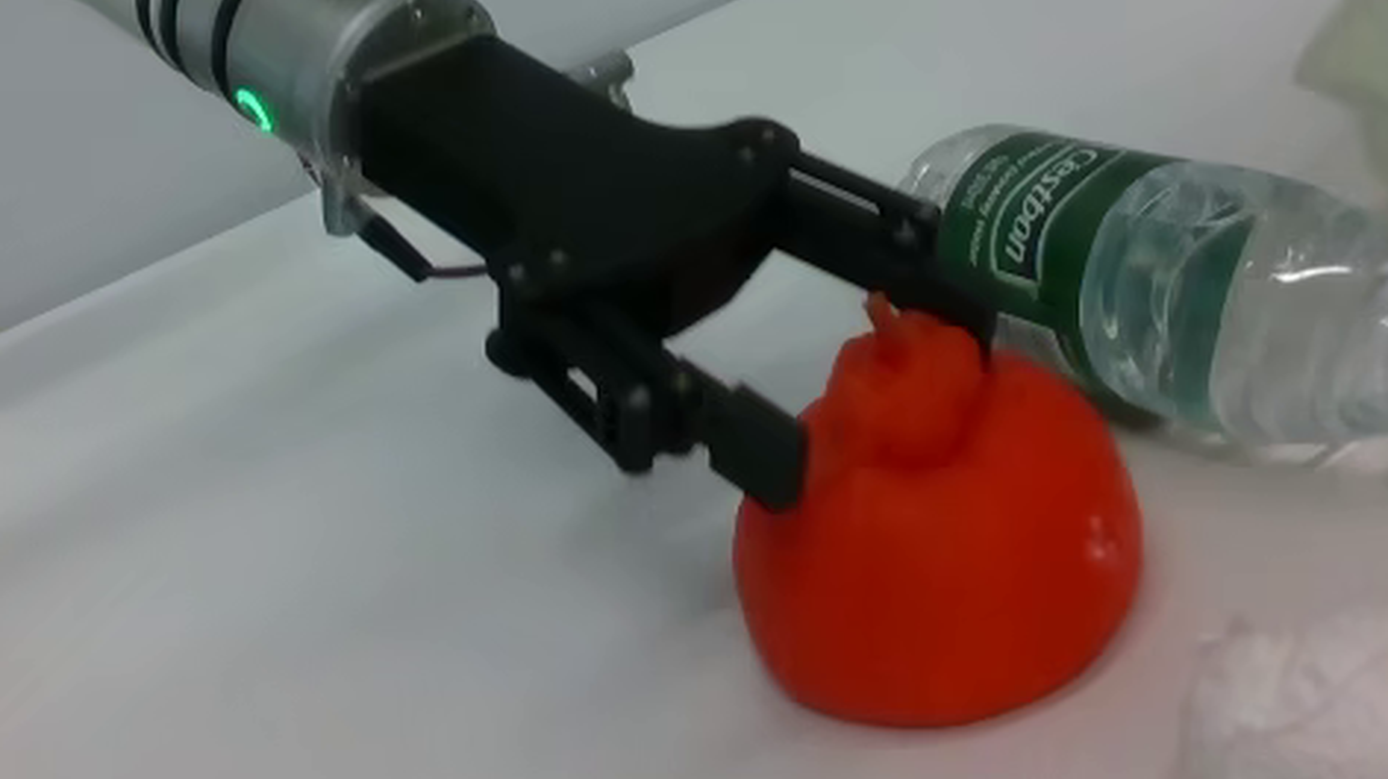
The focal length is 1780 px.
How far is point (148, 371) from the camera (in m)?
0.725
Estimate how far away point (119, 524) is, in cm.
59.5
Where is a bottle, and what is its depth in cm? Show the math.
Position in the image: (1245, 307)
Edge pixels: (1185, 420), (1230, 166)
Apparent span = √((1230 - 1185)² + (420 - 166)²) = 258 px
Real span ≈ 5.8 cm
Depth = focal length · real span / apparent span = 1780 · 5.8 / 258 = 40.0 cm
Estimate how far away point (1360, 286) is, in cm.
36.8
